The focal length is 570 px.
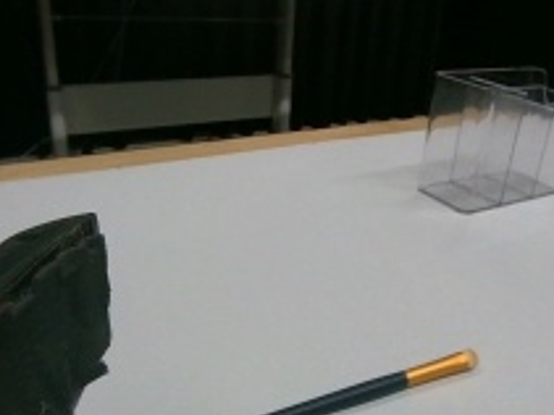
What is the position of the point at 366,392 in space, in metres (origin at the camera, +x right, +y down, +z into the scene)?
(0.040, 0.083, 0.250)

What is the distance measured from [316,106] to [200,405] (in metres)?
2.575

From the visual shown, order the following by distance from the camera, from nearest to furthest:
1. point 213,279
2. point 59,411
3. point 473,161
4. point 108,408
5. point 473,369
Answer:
point 59,411 → point 108,408 → point 473,369 → point 213,279 → point 473,161

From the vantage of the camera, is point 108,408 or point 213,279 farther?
point 213,279

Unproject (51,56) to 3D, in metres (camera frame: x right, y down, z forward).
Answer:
(-0.617, -0.415, 1.630)

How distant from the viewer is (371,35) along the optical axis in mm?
2714

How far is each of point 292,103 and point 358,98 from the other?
359mm

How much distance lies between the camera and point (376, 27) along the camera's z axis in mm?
2705

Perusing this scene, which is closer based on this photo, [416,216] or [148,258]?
[148,258]

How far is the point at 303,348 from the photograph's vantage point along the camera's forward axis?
286 mm

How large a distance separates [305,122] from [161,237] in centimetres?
242.3

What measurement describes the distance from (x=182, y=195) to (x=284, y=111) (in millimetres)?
1631

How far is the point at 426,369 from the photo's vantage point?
26.2 centimetres

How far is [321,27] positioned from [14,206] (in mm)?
2354

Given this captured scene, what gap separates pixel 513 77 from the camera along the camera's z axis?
498mm

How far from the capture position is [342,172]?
522mm

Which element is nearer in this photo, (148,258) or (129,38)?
(148,258)

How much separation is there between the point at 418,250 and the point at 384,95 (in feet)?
8.554

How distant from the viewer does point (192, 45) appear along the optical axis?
220.7 cm

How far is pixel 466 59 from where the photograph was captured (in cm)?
166.8

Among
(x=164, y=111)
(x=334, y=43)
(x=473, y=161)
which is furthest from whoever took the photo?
(x=334, y=43)

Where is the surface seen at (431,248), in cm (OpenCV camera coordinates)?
(10.9, 2.9, 39.3)

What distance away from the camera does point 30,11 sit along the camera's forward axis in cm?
185.7
